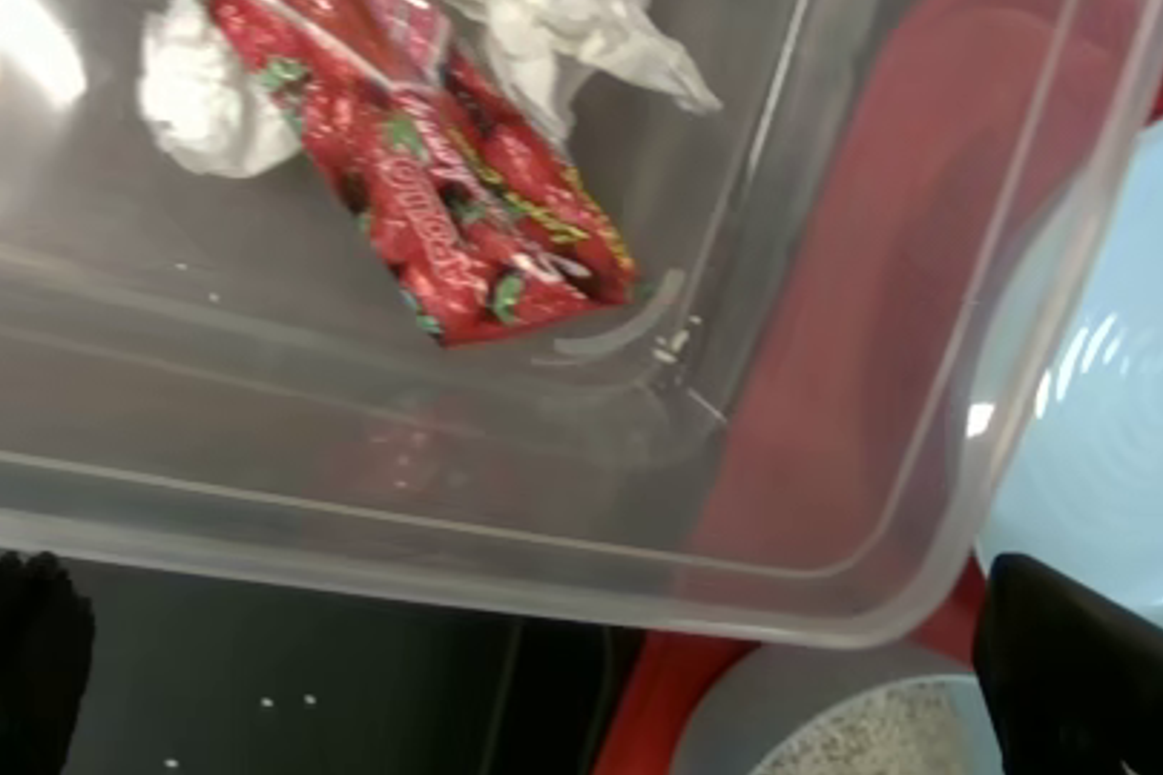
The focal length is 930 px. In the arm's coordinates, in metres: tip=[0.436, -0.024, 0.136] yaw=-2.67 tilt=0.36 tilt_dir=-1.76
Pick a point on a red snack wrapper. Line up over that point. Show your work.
Red snack wrapper: pixel (489, 231)
Going straight down, the gripper lands at: (402, 316)
Gap right in the picture ≈ 0.017 m
Gap up in the picture ≈ 0.024 m
Picture right, in the arm's axes = (cos(yaw), sin(yaw)) = (cos(-2.67), sin(-2.67)) = (-0.891, -0.454)
Picture up, in the arm's axes = (-sin(yaw), cos(yaw)) = (0.454, -0.891)
Move = gap right × picture right + gap up × picture up = 0.017 × (-0.891, -0.454) + 0.024 × (0.454, -0.891) = (-0.004, -0.029) m
Target = tip + move = (0.436, -0.024) + (-0.004, -0.029) = (0.432, -0.053) m
Length of the move = √((-0.004)² + (-0.029)²) = 0.029 m
Lined up before moving (within 0.02 m)? 0.029 ≥ 0.02, so no
